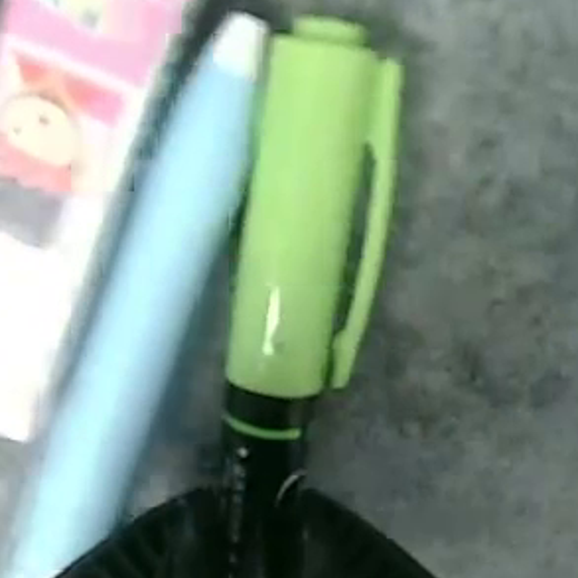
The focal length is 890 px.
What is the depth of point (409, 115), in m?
0.107
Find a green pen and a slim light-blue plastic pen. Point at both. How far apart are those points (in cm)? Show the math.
Green pen: pixel (334, 95), depth ≈ 10.2 cm
Slim light-blue plastic pen: pixel (184, 208), depth ≈ 10.6 cm
Gap across the image ≈ 2.1 cm
Depth gap = 10.6 - 10.2 = 0.4 cm
Distance = √(gap across the image² + depth gap²) = √(2.1² + 0.4²) = 2.1 cm
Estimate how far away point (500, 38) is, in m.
0.104
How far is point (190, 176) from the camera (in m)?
0.105
